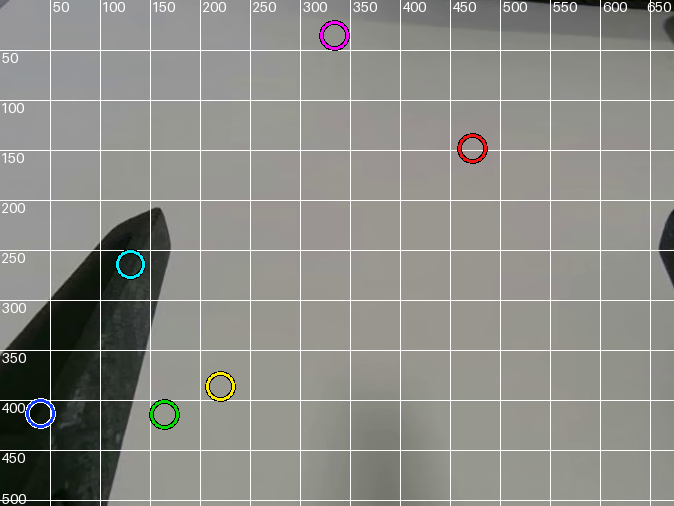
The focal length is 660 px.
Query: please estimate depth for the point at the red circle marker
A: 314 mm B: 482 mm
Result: A
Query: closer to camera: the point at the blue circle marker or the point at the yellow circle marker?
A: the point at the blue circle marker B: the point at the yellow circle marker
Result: A
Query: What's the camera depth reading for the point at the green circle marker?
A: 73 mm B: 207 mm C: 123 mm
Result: B
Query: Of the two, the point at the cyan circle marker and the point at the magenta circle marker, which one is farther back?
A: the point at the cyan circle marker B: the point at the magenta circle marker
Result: B
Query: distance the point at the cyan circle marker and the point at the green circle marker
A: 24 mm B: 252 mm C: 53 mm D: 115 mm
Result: D
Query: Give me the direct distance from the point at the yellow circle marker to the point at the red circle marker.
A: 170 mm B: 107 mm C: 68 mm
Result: A
